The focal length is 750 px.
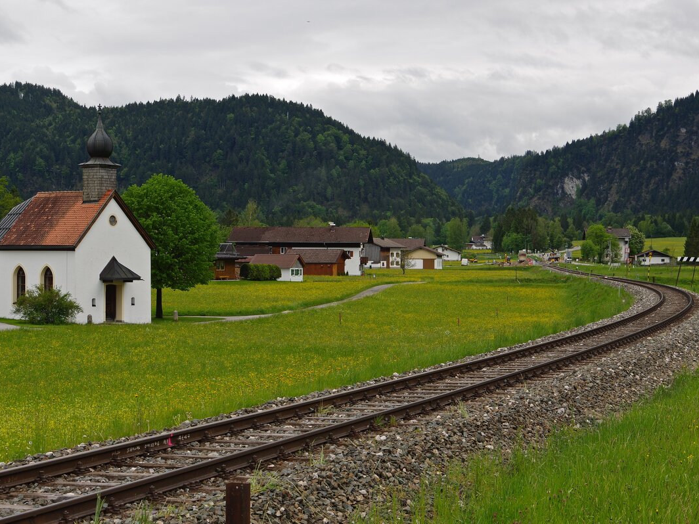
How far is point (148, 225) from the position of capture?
46.2 m

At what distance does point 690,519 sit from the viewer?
26.3 feet

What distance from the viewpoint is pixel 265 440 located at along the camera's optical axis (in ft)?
41.4

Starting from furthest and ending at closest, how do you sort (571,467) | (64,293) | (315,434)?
(64,293), (315,434), (571,467)

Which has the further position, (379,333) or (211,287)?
(211,287)

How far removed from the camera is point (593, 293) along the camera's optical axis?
61.5 metres

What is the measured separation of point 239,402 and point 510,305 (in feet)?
140

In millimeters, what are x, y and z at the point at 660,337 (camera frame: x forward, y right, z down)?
(27465, 11395, 2757)

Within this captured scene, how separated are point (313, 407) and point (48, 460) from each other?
5662 millimetres

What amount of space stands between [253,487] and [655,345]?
63.0 ft

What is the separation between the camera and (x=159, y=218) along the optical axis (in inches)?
1836

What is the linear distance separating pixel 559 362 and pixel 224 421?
11331 mm

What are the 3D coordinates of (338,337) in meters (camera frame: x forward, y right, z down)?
(34.11, -0.49, 3.43)

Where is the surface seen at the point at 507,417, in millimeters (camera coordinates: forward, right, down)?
(14041, 2950, 2901)

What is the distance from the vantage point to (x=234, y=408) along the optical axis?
15750 mm

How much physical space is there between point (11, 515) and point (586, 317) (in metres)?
34.3

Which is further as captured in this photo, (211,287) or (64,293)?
(211,287)

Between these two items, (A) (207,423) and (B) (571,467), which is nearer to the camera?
(B) (571,467)

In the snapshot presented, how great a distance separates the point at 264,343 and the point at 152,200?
19924 mm

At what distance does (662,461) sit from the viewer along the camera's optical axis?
10293mm

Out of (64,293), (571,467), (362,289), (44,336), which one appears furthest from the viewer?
(362,289)

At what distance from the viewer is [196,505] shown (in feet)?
29.6

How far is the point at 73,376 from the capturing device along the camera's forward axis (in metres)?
22.8
